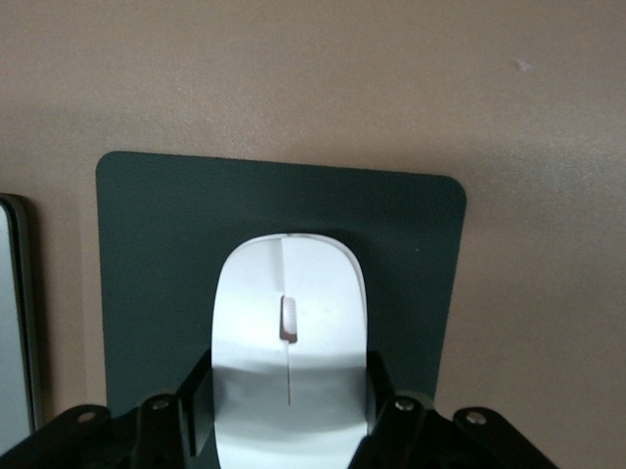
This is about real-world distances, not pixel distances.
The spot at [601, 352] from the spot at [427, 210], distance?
Around 0.106 metres, point to point.
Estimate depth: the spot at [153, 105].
Its depth is about 0.161 metres.
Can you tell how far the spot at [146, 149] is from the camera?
0.165 metres or so.
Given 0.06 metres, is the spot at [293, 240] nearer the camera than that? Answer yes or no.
No.
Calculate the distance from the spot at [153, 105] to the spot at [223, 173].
Just about 0.041 metres.
